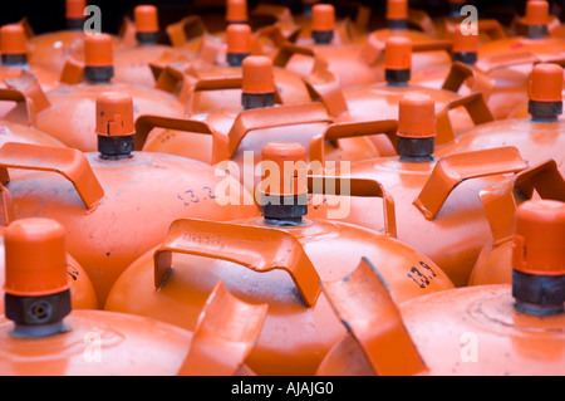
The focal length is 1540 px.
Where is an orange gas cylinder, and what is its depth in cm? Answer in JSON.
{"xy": [274, 265], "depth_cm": 122.5}
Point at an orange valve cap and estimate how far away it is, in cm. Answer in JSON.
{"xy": [114, 115], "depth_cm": 157.9}
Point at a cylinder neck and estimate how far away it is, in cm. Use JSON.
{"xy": [38, 314], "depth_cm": 107.5}
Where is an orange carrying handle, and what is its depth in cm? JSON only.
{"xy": [240, 252], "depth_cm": 125.0}
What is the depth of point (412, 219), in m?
1.500
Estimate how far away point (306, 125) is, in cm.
178.1
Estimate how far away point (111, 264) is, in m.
1.478
